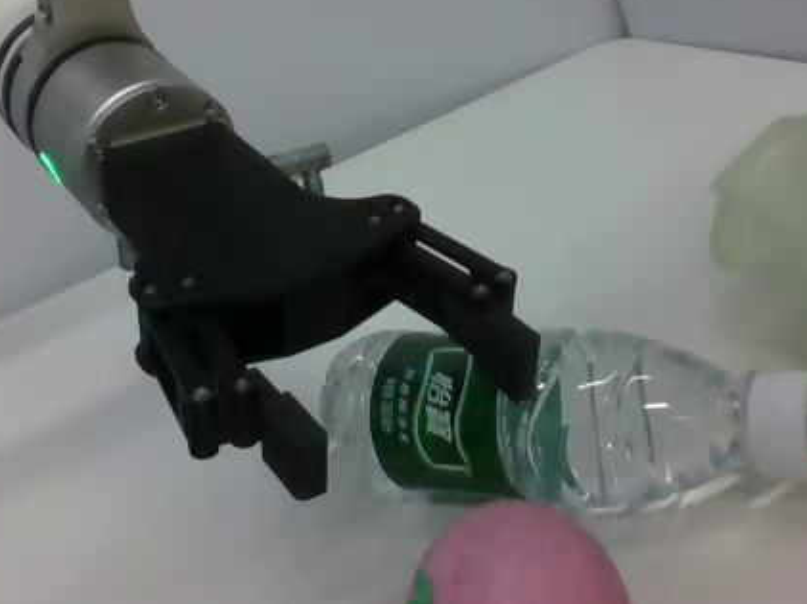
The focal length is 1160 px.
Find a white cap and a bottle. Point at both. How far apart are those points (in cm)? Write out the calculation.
White cap: at (786, 403), depth ≈ 34.7 cm
Bottle: at (633, 426), depth ≈ 37.4 cm
Gap across the image ≈ 4.1 cm
Depth gap = 37.4 − 34.7 = 2.7 cm
Distance = √(gap across the image² + depth gap²) = √(4.1² + 2.7²) = 4.9 cm
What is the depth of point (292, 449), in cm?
27.8
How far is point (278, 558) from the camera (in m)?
0.439
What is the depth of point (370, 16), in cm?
87.0
